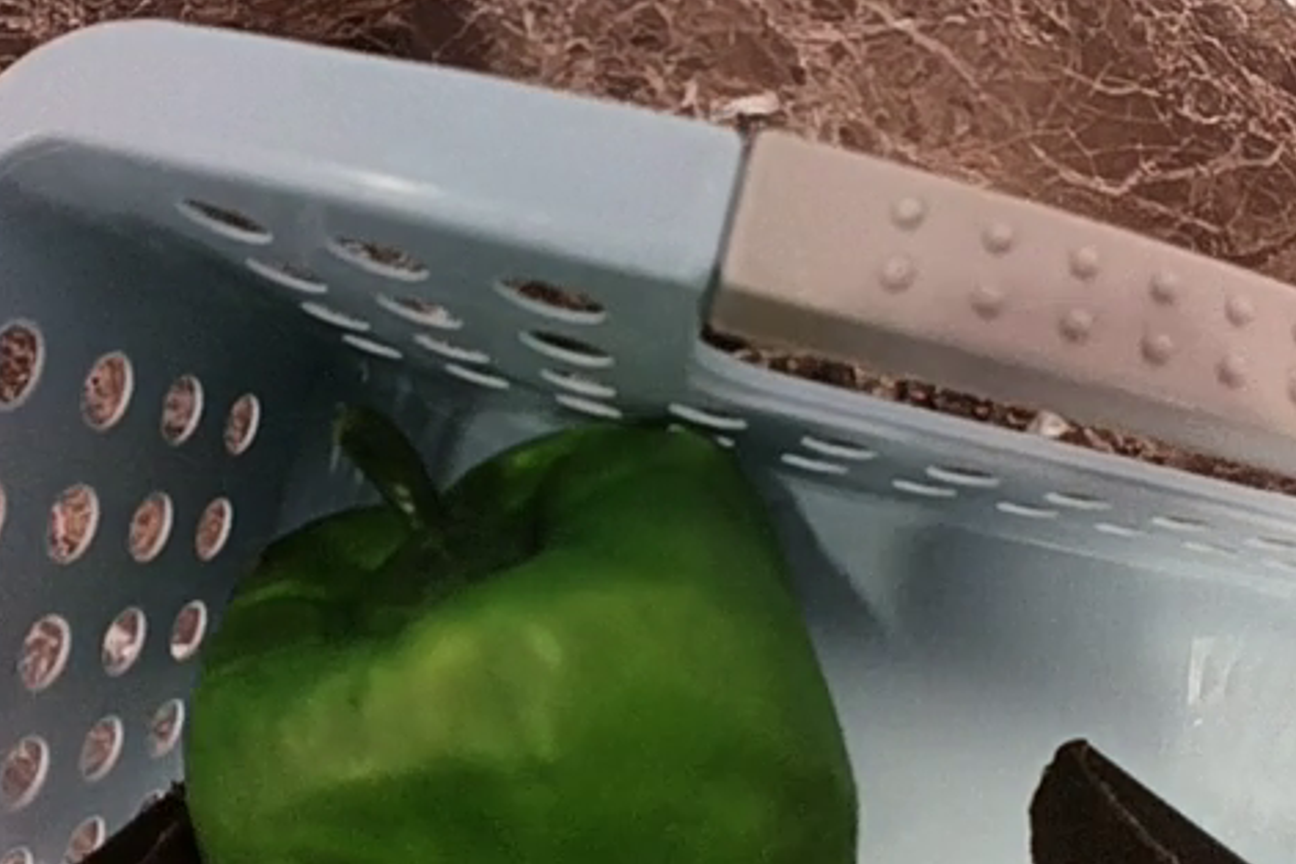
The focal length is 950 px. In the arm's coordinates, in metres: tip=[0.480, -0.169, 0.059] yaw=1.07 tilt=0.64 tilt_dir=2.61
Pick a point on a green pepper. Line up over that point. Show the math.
Green pepper: pixel (515, 727)
Where the gripper would land: (651, 817)
Offset right in the picture ≈ -0.010 m
Offset up in the picture ≈ 0.017 m
Picture right, in the arm's axes = (cos(yaw), sin(yaw)) = (cos(1.07), sin(1.07)) = (0.480, 0.877)
Picture up, in the arm's axes = (-sin(yaw), cos(yaw)) = (-0.877, 0.480)
Move = offset right * picture right + offset up * picture up = -0.010 * (0.480, 0.877) + 0.017 * (-0.877, 0.480) = (-0.020, -0.001) m
Target = tip + move = (0.480, -0.169) + (-0.020, -0.001) = (0.460, -0.170) m
Length of the move = sqrt((-0.020)^2 + (-0.001)^2) = 0.02002 m
Lined up already (within 0.02 m)? 0.02002 >= 0.02, so no
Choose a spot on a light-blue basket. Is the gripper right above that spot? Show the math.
Light-blue basket: pixel (276, 174)
Where the gripper would land: (651, 817)
Offset right in the picture ≈ -0.026 m
Offset up in the picture ≈ 0.056 m
Picture right, in the arm's axes = (cos(yaw), sin(yaw)) = (cos(1.07), sin(1.07)) = (0.480, 0.877)
Picture up, in the arm's axes = (-sin(yaw), cos(yaw)) = (-0.877, 0.480)
Move = offset right * picture right + offset up * picture up = -0.026 * (0.480, 0.877) + 0.056 * (-0.877, 0.480) = (-0.062, 0.004) m
Target = tip + move = (0.480, -0.169) + (-0.062, 0.004) = (0.418, -0.165) m
Length of the move = sqrt((-0.062)^2 + 0.004^2) = 0.062 m
Lined up (within 0.02 m)? 0.062 >= 0.02, so no
